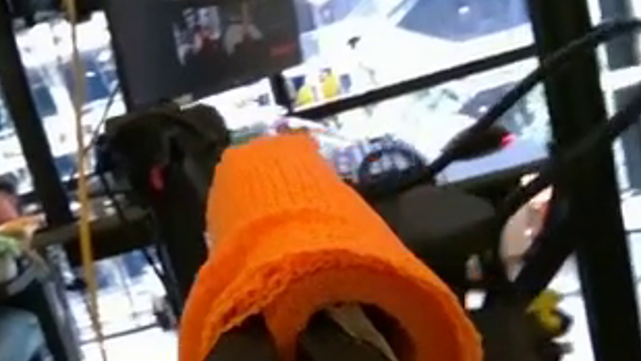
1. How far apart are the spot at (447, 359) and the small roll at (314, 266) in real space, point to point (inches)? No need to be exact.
About 1 inch
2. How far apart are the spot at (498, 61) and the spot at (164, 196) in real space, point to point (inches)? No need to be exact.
About 130 inches
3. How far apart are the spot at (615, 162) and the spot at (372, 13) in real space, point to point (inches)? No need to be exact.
About 119 inches
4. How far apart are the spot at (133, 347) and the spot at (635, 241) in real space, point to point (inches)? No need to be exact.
About 93 inches
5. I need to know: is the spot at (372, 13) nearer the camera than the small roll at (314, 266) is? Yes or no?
No
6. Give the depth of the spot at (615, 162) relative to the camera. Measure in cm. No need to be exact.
About 62 centimetres
